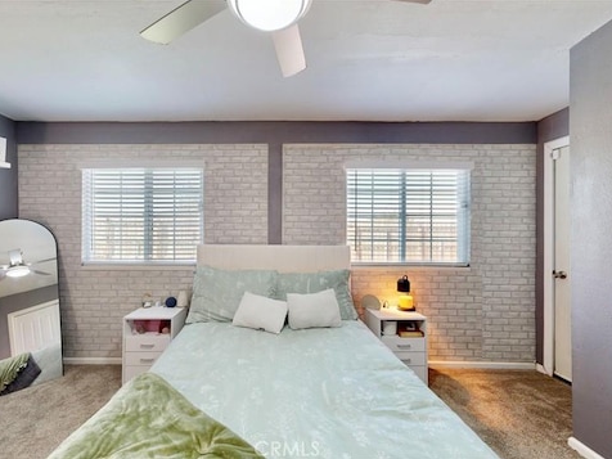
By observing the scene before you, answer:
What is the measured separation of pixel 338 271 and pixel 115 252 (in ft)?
7.66

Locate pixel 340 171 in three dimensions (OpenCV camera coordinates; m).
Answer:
(0.33, -0.60, 3.53)

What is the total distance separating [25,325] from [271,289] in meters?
2.28

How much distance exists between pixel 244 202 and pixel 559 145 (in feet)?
9.92

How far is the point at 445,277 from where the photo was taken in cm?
361

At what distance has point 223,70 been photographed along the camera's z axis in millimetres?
2327

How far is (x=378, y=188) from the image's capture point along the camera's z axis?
363 centimetres

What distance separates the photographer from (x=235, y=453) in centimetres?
113

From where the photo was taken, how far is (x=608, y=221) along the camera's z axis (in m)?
2.02

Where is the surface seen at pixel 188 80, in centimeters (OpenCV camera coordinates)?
(-89, -112, 246)

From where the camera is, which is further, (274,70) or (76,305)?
(76,305)

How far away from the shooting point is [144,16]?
169 centimetres

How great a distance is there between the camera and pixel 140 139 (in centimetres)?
336

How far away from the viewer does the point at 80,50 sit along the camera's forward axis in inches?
77.8

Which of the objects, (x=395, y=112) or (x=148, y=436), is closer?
(x=148, y=436)

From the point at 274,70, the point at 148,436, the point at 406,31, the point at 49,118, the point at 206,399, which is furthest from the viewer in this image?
the point at 49,118

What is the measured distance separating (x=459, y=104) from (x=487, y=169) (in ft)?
2.81

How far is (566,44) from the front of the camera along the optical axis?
86.0 inches

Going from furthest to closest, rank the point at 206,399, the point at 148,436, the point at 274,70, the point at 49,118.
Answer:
the point at 49,118
the point at 274,70
the point at 206,399
the point at 148,436

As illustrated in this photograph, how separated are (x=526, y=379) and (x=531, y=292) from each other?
2.79ft

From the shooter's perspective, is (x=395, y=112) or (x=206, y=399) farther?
(x=395, y=112)

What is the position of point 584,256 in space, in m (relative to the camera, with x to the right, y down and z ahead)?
(1.63, 0.16, 2.18)

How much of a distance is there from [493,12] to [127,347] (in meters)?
3.33
